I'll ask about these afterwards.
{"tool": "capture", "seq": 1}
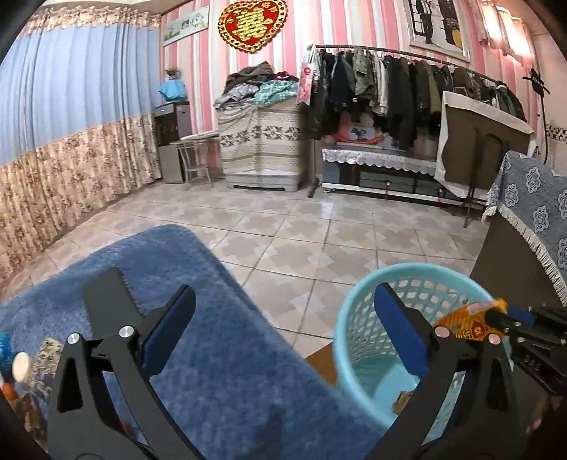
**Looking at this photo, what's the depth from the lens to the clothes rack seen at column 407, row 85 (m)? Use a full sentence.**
Relative to the camera, the clothes rack seen at column 407, row 85 sits at a depth of 1.20 m.

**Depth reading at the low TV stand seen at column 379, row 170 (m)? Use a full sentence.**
The estimated depth of the low TV stand seen at column 379, row 170 from the camera is 1.71 m.

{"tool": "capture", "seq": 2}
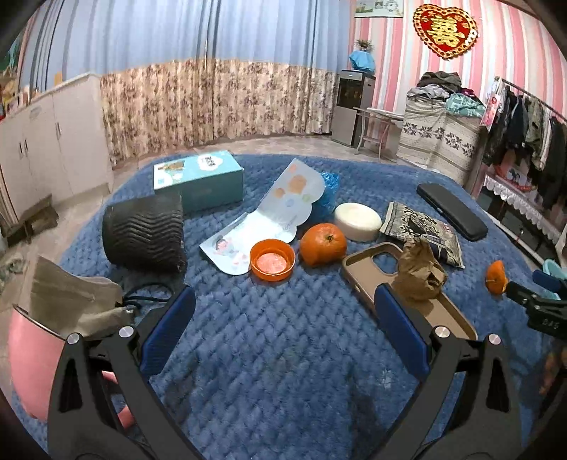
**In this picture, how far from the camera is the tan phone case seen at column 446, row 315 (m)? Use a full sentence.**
Along the camera's viewing axis, the tan phone case seen at column 446, row 315 is 0.15 m out.

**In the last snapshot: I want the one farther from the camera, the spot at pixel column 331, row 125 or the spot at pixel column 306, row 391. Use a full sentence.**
When the spot at pixel column 331, row 125 and the spot at pixel column 306, row 391 are compared by camera distance, the farther is the spot at pixel column 331, row 125.

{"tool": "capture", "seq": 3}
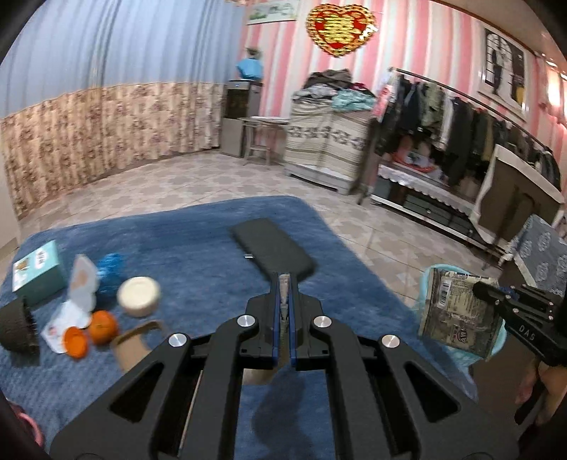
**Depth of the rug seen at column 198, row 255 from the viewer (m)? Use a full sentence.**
The camera is separated from the rug seen at column 198, row 255 by 0.33 m.

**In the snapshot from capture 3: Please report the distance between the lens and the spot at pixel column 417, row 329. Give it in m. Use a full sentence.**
The spot at pixel column 417, row 329 is at a depth of 0.25 m.

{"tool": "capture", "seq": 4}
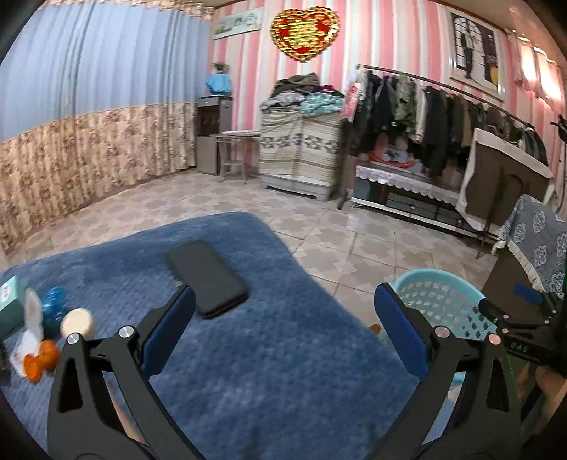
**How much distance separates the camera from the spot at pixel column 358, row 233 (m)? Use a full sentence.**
Relative to the camera, the spot at pixel column 358, row 233 sits at a depth of 1.53 m.

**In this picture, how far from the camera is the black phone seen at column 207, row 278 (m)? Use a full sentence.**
From where the picture was taken, the black phone seen at column 207, row 278 is about 0.29 m away.

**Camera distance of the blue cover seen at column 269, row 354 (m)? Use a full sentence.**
Along the camera's viewing axis, the blue cover seen at column 269, row 354 is 0.21 m out.

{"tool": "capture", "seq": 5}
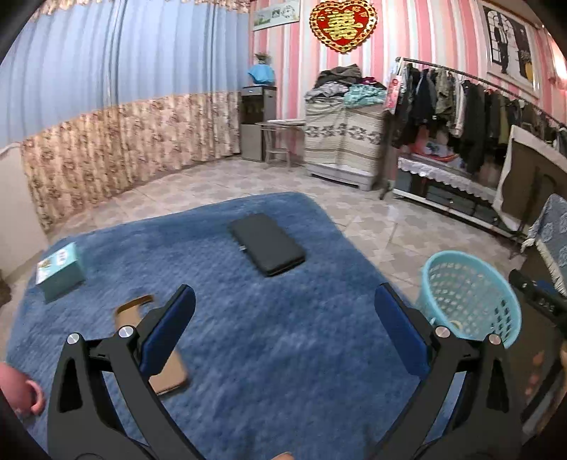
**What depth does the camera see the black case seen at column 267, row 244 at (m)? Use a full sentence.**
In this image, the depth of the black case seen at column 267, row 244 is roughly 0.36 m.

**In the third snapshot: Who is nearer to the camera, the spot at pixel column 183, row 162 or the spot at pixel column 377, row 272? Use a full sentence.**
Measured from the camera, the closer of the spot at pixel column 183, row 162 and the spot at pixel column 377, row 272 is the spot at pixel column 377, row 272.

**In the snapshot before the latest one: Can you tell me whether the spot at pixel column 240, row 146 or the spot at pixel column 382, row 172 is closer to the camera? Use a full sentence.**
Checking the spot at pixel column 240, row 146 against the spot at pixel column 382, row 172, the one with less depth is the spot at pixel column 382, row 172.

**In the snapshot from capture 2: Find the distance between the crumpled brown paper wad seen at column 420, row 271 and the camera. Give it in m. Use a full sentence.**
The distance between the lens and the crumpled brown paper wad seen at column 420, row 271 is 0.15 m.

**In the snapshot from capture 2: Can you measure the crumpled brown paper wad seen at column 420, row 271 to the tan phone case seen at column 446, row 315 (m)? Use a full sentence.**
From the crumpled brown paper wad seen at column 420, row 271 to the tan phone case seen at column 446, row 315 it is 0.06 m.

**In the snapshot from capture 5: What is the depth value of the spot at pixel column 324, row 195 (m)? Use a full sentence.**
The distance from the camera to the spot at pixel column 324, row 195 comes out to 1.86 m.

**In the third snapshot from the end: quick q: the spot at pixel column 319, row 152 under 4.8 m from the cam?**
Yes.

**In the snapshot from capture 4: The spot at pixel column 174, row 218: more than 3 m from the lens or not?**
No.

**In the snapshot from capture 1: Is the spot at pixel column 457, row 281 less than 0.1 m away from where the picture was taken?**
No.

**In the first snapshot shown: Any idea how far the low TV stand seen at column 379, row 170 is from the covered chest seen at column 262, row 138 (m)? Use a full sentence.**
The actual distance between the low TV stand seen at column 379, row 170 and the covered chest seen at column 262, row 138 is close to 1.04 m.

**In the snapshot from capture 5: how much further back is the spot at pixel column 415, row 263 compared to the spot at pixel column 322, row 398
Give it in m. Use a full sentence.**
The camera's distance to the spot at pixel column 415, row 263 is greater than its distance to the spot at pixel column 322, row 398 by 0.92 m.

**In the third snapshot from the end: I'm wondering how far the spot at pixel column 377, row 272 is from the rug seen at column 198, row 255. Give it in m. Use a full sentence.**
As the crow flies, the rug seen at column 198, row 255 to the spot at pixel column 377, row 272 is 1.07 m.

